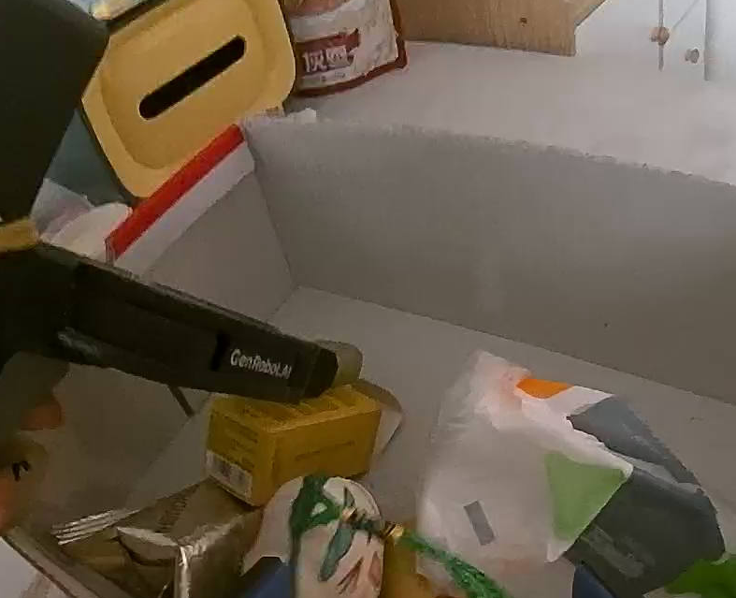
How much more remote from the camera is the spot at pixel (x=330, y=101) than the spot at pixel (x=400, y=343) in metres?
0.221
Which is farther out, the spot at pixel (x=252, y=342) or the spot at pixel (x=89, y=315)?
spot at pixel (x=252, y=342)
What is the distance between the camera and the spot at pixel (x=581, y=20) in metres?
0.565
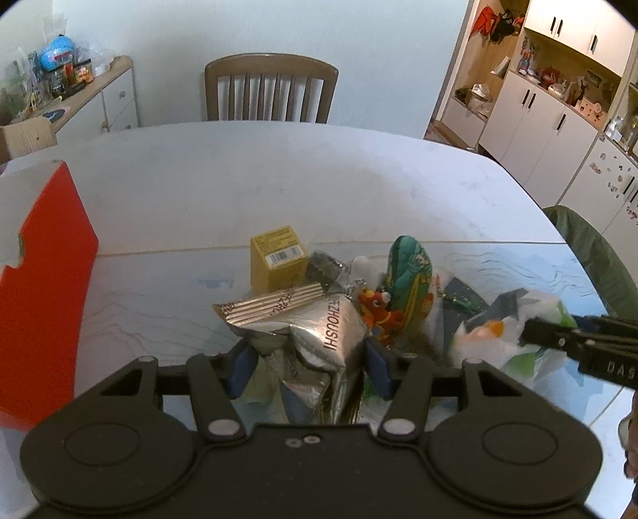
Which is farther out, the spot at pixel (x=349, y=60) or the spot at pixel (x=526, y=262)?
spot at pixel (x=349, y=60)
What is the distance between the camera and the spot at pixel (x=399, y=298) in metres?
0.234
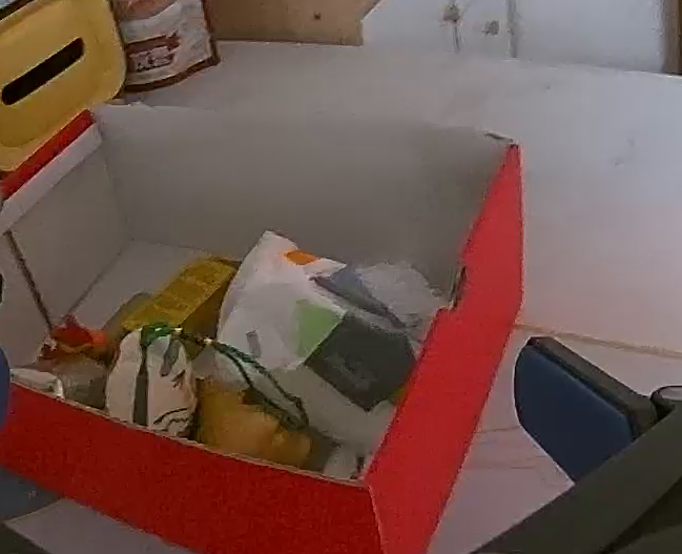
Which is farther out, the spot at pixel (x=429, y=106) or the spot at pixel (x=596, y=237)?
spot at pixel (x=429, y=106)
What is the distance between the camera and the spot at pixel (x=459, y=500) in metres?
0.357
